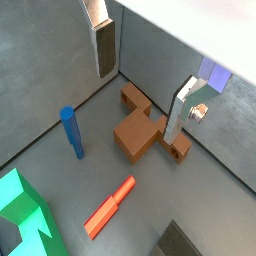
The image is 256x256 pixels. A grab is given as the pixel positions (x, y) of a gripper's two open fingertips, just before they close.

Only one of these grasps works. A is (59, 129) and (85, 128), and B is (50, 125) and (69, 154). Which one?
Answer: A

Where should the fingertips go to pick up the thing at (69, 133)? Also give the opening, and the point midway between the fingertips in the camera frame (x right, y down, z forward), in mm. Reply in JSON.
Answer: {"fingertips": [[59, 135], [83, 122]], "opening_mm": 43, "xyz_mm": [-89, 0, 263]}

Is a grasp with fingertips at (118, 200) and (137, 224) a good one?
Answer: No

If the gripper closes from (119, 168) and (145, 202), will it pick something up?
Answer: No

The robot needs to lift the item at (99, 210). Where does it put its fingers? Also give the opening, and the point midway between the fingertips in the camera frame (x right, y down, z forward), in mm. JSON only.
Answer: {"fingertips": [[104, 193], [120, 218]], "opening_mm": 43, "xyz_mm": [-22, 99, 269]}

